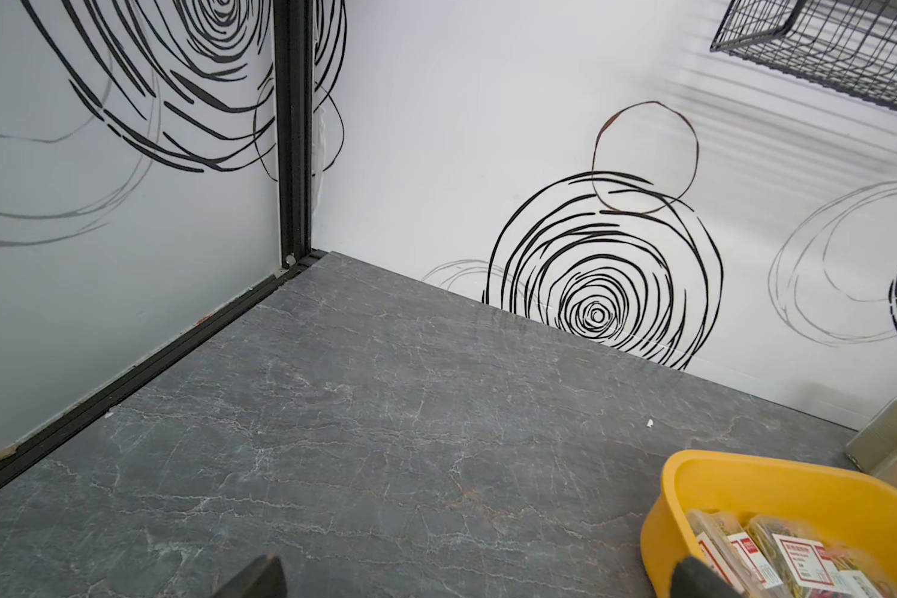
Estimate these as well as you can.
Query: Quick one: lateral offset from the jaws to the shallow yellow plastic tray near 859,513? Report lengths in centimeters. Number only. Positive means right.
Result: +31.4
Query: remaining fingertip advance to the shallow yellow plastic tray near 859,513? Report lengths in centimeters. Number only.
Result: 17.3
